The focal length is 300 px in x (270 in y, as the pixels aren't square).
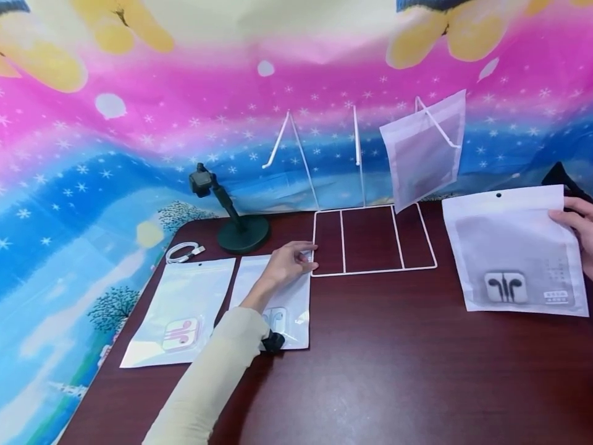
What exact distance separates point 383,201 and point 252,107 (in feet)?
1.213

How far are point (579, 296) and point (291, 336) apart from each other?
1.477 feet

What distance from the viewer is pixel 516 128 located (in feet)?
1.691

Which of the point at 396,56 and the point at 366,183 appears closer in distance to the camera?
the point at 396,56

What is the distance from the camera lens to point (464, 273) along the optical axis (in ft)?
1.546

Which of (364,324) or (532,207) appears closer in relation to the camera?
(532,207)

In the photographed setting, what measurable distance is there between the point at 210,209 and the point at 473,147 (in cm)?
63.6

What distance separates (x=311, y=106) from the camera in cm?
54.5

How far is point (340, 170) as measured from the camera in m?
0.676

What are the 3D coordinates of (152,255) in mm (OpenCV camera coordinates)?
(-333, 86, 745)

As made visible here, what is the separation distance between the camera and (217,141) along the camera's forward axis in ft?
1.955

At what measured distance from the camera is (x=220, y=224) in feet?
2.655

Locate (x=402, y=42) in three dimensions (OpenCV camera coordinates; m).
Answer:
(0.150, -0.285, 0.405)

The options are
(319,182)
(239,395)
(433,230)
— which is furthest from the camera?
(319,182)

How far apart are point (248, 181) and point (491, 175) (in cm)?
53.0

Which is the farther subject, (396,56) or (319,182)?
(319,182)

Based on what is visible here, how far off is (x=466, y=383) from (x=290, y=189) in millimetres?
526

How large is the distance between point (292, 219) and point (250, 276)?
0.212 m

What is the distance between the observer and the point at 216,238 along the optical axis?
744mm

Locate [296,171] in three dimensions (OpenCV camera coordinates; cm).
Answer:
(0.2, -12.7, 66.8)

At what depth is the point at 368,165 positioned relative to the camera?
65.6 centimetres

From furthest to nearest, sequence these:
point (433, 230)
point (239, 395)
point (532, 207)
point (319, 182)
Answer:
point (319, 182) → point (433, 230) → point (239, 395) → point (532, 207)

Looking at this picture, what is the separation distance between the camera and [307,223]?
775 mm
